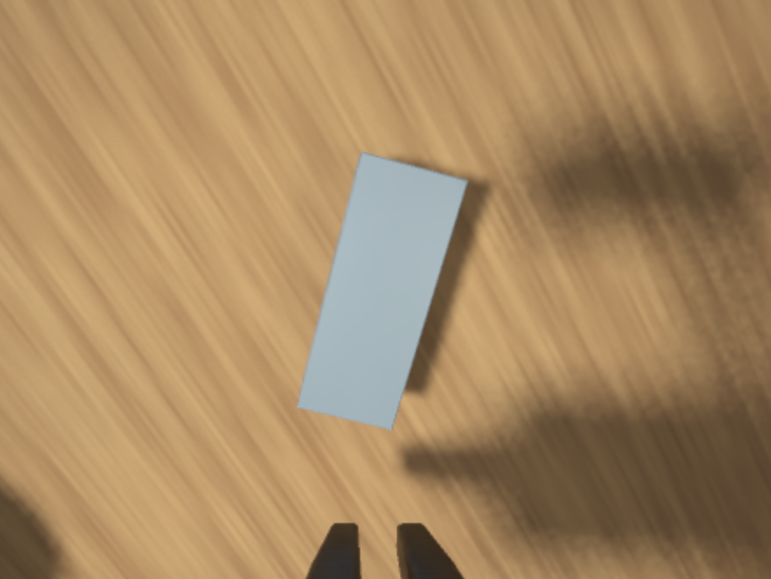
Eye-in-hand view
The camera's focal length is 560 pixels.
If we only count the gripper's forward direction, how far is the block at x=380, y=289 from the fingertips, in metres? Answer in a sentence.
Ignoring sideways offset, the block at x=380, y=289 is ahead of the fingertips along the gripper's axis by 0.015 m.

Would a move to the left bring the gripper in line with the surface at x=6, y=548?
yes

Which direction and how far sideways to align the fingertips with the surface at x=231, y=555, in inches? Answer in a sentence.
Laterally, the surface at x=231, y=555 lies away from the gripper tips by 1.9 in to the left.

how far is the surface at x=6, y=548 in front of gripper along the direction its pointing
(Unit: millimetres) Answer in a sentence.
For the fingertips to be even with the surface at x=6, y=548, the arm must advance 50 mm.

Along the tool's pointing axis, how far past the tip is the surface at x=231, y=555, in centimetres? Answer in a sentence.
Along the gripper's pointing direction, the surface at x=231, y=555 lies ahead of the fingertips by 5.0 cm.

